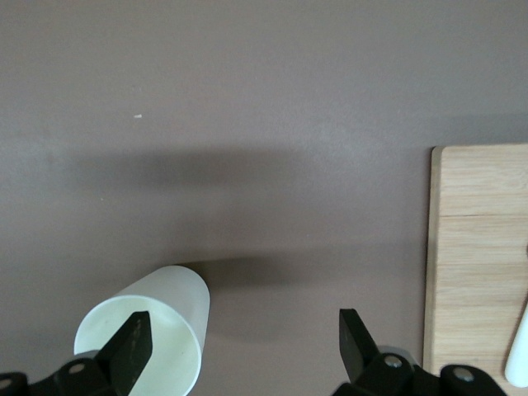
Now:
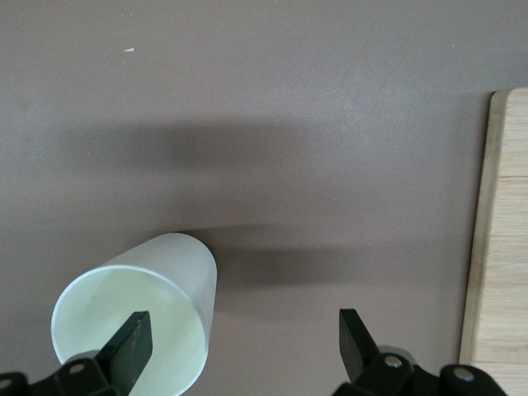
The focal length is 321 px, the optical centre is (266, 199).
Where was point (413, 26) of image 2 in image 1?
[366, 96]
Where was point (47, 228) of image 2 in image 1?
[64, 262]
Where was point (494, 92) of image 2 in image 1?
[434, 147]
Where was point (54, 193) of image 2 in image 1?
[71, 232]
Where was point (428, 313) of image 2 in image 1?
[393, 332]
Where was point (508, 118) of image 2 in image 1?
[444, 169]
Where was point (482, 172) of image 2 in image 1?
[429, 211]
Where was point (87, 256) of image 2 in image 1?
[98, 286]
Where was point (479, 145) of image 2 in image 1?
[426, 189]
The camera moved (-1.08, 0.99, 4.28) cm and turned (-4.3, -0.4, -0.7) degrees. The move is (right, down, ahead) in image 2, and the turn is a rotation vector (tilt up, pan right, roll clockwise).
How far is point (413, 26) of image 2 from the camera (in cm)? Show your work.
In image 1: (366, 96)
Lens distortion: small
With the camera's turn undone = (366, 96) rotated by (4.3, 0.4, 0.7) degrees = (373, 70)
Disparity in y = 70 − 26 = 44 px
Pixels from centre = 70 − 199 = -129 px
Depth = (focal length × move down − pixels from centre × move ahead) / disparity = (321 × 0.99 − (-129) × 4.28) / 44 = (317.79 − (-552.12)) / 44 = 869.91 / 44 = 19.8 cm
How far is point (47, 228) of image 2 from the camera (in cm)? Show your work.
In image 1: (64, 262)
Lens distortion: small
With the camera's turn undone = (64, 262) rotated by (4.3, 0.4, 0.7) degrees = (69, 235)
Disparity in x = 69 − 47 = 22 px
Pixels from centre = 69 − 266 = -197 px
Depth = (focal length × move right − pixels from centre × move ahead) / disparity = (321 × (-1.08) − (-197) × 4.28) / 22 = (-346.68 − (-843.16)) / 22 = 496.48 / 22 = 22.6 cm
